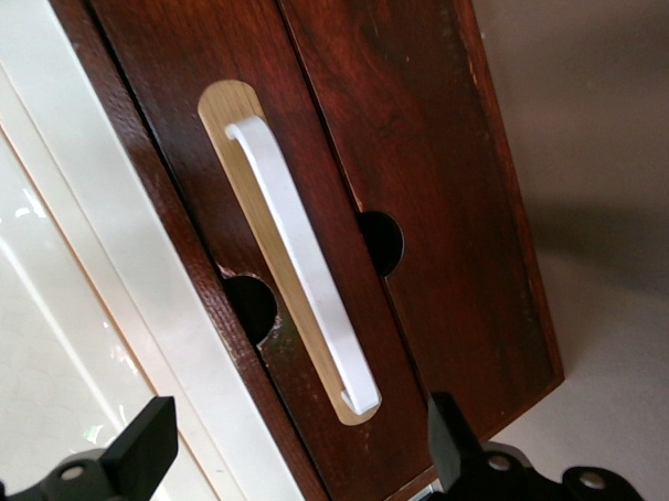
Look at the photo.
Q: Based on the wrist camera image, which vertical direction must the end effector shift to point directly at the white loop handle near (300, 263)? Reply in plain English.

Needs to go up.

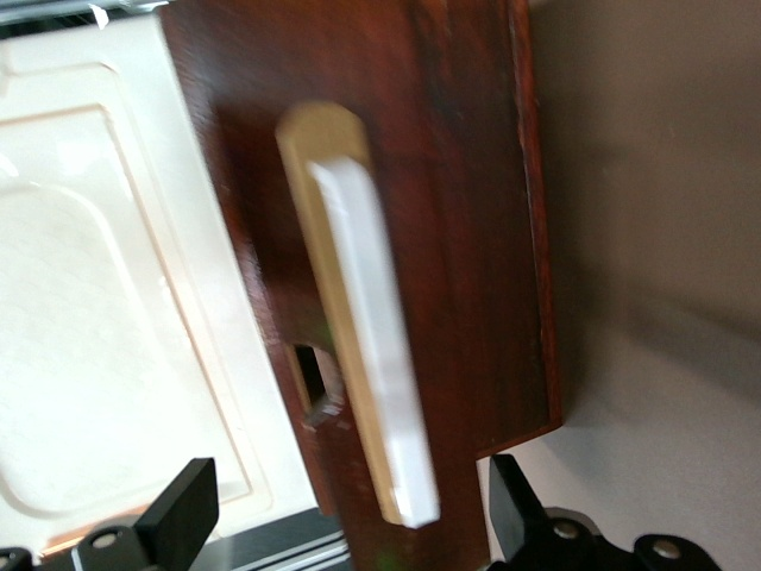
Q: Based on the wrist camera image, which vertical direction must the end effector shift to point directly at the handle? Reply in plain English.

Needs to go up.

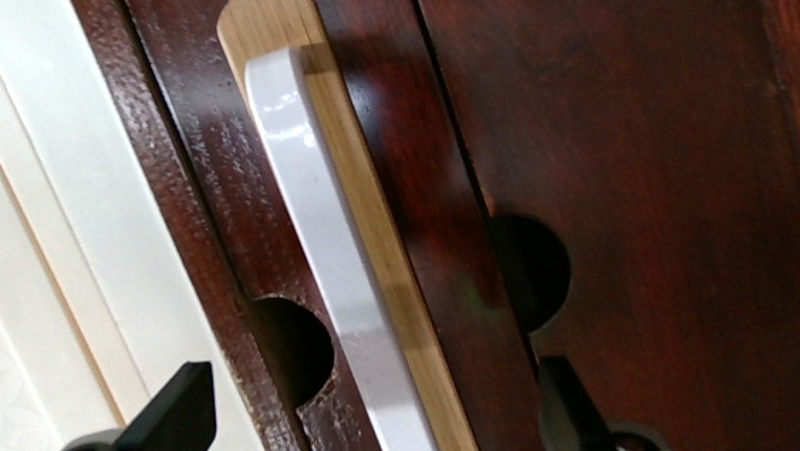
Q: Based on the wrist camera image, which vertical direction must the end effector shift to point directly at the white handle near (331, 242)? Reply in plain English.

Needs to go up.

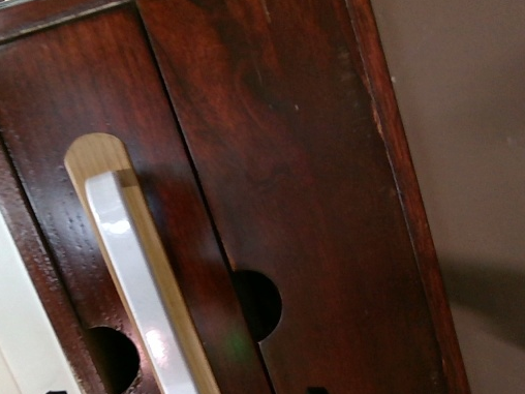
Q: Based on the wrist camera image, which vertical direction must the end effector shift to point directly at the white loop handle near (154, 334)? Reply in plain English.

Needs to go up.

